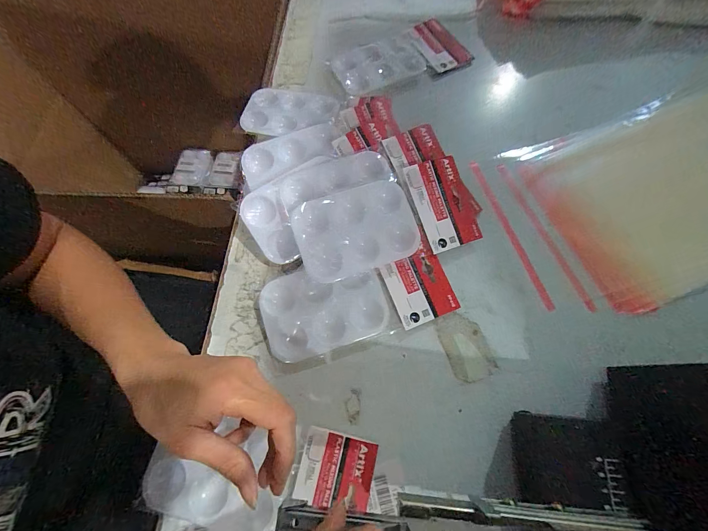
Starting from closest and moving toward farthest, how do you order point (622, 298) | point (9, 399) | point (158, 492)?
1. point (9, 399)
2. point (158, 492)
3. point (622, 298)

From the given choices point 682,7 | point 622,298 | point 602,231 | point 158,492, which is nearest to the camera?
point 158,492

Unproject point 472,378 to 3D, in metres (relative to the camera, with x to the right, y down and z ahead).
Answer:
(0.116, 0.111, 0.293)

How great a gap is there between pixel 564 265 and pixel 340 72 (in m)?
0.395

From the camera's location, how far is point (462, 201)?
0.341 meters

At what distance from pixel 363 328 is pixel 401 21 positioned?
1.634ft

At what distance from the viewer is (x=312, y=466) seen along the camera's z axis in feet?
0.865

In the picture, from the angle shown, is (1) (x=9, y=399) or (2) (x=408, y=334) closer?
(1) (x=9, y=399)

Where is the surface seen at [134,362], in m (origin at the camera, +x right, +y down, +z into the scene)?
(-0.155, 0.069, 0.212)

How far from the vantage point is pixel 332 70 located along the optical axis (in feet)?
1.487

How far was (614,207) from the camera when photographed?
35.5 centimetres

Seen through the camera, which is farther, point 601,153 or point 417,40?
point 417,40

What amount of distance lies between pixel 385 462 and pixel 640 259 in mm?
347

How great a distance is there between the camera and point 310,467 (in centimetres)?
26.3

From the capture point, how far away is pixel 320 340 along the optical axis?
30.1 centimetres

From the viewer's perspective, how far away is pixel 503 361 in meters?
0.297

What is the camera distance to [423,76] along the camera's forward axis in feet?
1.391

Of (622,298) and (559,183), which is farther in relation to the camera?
(559,183)

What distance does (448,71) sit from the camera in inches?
16.96

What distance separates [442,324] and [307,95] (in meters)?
0.356

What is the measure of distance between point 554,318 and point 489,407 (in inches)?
4.52

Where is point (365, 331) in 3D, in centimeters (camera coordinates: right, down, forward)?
(1.2, 6.8, 30.5)

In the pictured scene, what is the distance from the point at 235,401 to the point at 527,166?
396 millimetres
